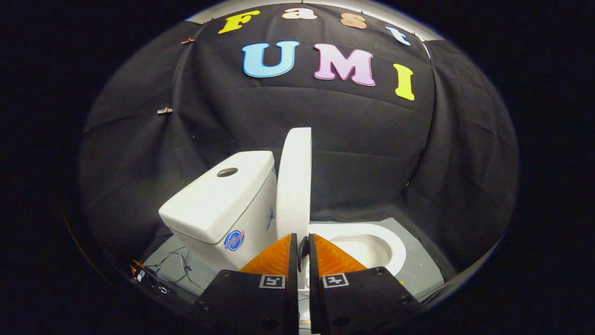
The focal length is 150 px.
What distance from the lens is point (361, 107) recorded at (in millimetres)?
734

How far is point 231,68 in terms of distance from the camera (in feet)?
1.911

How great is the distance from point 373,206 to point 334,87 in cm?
112.7

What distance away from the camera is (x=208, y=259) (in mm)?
191

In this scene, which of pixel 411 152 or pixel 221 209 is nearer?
pixel 221 209

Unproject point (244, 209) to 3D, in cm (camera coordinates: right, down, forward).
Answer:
(-10.8, 8.6, 25.8)

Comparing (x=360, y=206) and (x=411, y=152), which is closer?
(x=411, y=152)

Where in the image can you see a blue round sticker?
(234, 240)

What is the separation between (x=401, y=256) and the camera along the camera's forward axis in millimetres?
371

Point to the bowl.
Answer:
(367, 244)

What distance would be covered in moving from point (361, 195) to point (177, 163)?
4.504 feet

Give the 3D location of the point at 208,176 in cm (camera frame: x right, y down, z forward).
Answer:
(-22.5, 1.8, 31.3)

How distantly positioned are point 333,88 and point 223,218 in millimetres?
819

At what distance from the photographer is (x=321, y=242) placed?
0.119 meters

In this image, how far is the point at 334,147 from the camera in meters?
0.865

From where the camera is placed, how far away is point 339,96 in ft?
2.312

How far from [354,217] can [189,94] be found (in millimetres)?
1678

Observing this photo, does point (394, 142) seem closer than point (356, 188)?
Yes

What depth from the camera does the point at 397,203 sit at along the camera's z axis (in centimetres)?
119.1
